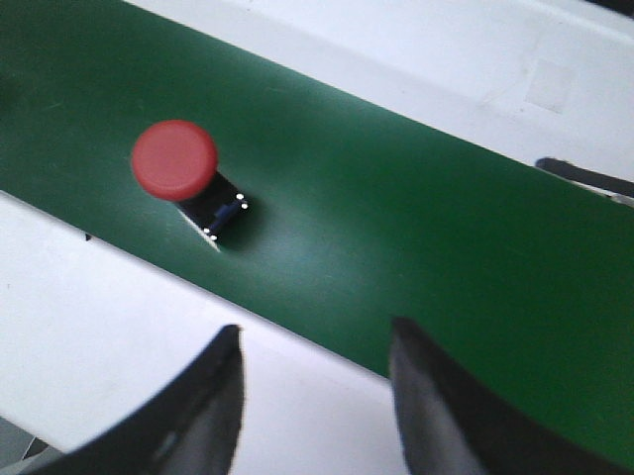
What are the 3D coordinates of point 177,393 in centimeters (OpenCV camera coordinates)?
(-2.3, 2.8, 8.2)

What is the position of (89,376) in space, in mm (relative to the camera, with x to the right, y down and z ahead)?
(-154, 103, 338)

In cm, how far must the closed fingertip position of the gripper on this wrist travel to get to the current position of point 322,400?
23.0

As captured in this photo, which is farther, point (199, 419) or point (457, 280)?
point (457, 280)

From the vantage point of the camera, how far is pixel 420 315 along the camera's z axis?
0.272 m

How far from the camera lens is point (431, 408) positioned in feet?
0.270

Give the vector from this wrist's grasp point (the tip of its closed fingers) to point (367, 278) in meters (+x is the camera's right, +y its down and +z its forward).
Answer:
(0.027, -0.002, 0.161)

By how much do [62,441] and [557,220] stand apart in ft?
1.128

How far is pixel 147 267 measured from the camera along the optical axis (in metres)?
0.356

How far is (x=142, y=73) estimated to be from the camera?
12.51 inches

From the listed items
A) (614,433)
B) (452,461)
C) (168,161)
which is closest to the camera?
(452,461)

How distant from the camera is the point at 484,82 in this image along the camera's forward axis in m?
0.389

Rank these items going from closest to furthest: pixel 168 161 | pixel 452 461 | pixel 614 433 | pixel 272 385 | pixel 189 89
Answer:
pixel 452 461, pixel 168 161, pixel 614 433, pixel 189 89, pixel 272 385

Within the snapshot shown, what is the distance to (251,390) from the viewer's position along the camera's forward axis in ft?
1.092

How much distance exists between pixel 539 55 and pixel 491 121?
0.244ft

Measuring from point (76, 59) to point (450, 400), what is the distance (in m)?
0.331

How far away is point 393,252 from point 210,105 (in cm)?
14.6

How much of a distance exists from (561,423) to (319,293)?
143 millimetres

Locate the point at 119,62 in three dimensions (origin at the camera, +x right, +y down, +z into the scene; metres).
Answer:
(-0.127, -0.107, 0.321)

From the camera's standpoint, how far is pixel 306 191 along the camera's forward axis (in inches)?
11.45

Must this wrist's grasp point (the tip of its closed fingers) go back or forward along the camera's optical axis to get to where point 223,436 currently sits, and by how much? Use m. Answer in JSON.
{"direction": "back", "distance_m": 0.026}

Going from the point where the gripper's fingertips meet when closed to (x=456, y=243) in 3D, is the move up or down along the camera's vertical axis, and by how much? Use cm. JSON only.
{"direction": "up", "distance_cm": 2.2}

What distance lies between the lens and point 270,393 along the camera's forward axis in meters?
0.332

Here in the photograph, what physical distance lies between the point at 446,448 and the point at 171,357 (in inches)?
11.65

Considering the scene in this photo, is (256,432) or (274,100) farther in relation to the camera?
(256,432)

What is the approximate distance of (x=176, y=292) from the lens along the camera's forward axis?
13.82 inches

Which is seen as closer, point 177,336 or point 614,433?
point 614,433
